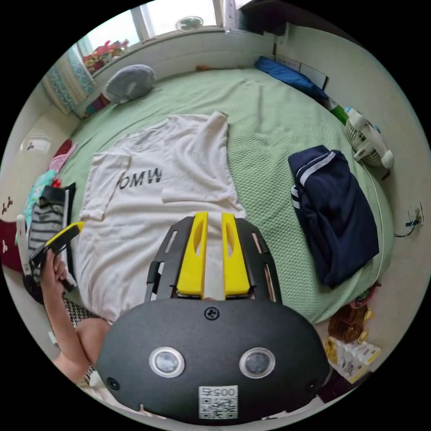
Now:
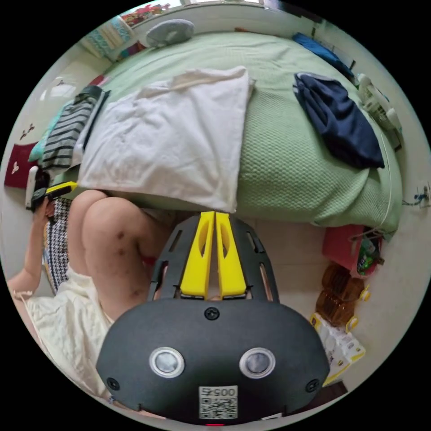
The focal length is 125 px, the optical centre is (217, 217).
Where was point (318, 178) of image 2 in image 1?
[313, 310]
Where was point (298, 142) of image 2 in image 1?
[298, 289]
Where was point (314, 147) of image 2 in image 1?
[312, 286]
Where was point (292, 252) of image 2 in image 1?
hidden
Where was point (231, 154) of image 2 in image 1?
hidden
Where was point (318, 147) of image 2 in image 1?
[316, 284]
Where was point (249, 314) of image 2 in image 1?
on the gripper
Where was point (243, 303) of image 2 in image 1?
on the gripper
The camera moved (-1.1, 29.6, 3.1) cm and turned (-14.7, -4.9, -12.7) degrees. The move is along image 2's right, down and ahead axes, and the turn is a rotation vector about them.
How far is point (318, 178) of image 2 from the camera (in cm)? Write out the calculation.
In image 1: (313, 310)
Lens distortion: too large to triangulate
Depth by eye ~ 20.2 cm
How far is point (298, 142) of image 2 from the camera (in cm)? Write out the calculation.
In image 1: (298, 289)
Lens distortion: too large to triangulate
Depth by eye ~ 20.3 cm
